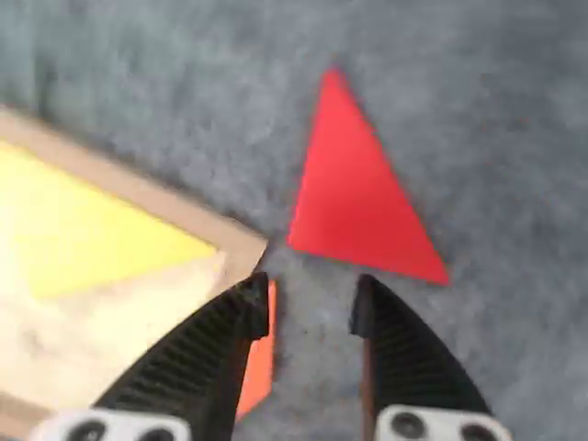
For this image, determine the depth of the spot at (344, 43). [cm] 15.3 cm
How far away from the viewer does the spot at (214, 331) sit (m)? 0.099 m
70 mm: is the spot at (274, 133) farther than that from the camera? yes
